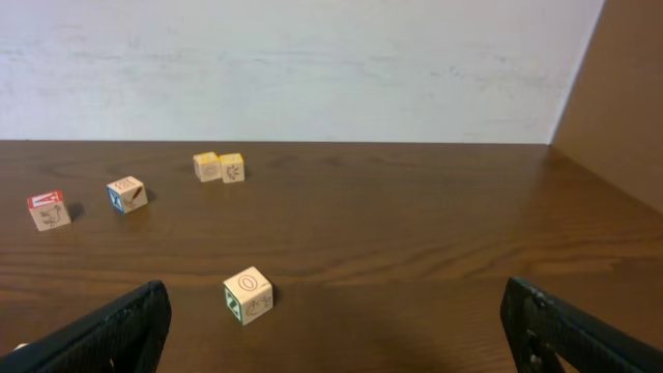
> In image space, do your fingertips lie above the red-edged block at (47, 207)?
No.
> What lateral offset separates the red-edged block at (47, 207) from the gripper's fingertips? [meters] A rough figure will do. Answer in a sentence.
Lining my fingers up with the red-edged block at (47, 207) takes a sideways move of 0.31 m left.
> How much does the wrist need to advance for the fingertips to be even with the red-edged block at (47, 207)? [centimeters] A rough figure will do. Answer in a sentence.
The remaining forward travel before the fingers are even with the red-edged block at (47, 207) is 24 cm.
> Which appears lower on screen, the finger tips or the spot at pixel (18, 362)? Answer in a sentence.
In the photo, the spot at pixel (18, 362) appears lower than the finger tips.
